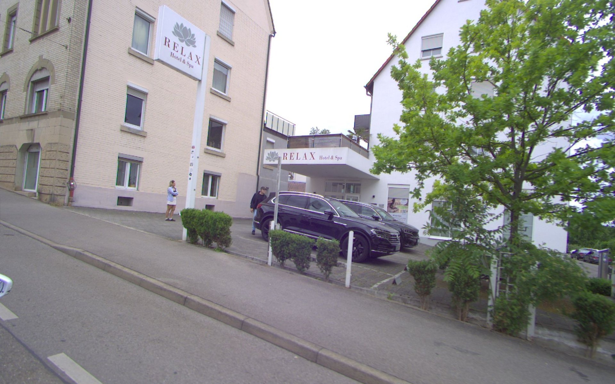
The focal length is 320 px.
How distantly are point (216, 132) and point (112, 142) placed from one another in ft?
27.8

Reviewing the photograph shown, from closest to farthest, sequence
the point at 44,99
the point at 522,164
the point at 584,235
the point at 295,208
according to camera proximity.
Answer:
the point at 584,235 → the point at 522,164 → the point at 295,208 → the point at 44,99

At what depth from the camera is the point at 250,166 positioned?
2060cm

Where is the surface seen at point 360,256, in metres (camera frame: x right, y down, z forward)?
(1.67, 1.73, 10.15)

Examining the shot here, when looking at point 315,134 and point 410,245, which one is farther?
point 315,134

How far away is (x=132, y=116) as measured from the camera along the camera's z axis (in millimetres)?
18379

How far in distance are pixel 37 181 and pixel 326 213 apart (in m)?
12.1

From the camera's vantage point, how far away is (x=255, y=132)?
68.7 ft

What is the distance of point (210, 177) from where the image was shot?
59.2 ft

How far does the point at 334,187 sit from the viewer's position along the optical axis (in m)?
21.8

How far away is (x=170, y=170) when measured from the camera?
15654 millimetres

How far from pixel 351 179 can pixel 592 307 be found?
630 inches

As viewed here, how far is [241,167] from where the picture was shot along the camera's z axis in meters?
20.0

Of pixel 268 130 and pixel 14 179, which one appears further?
pixel 268 130

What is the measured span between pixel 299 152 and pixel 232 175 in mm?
5597

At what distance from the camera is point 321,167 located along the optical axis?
16.0m

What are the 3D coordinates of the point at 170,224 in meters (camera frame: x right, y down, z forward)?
(-5.01, 0.84, 11.45)

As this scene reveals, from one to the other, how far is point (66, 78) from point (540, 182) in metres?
15.3

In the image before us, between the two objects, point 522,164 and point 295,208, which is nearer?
point 522,164

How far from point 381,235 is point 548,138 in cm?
441

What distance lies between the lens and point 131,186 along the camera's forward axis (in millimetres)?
14279

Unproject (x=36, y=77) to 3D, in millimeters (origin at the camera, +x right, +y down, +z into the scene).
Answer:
(-11280, -4887, 13080)

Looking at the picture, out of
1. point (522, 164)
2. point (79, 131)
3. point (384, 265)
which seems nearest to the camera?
point (522, 164)
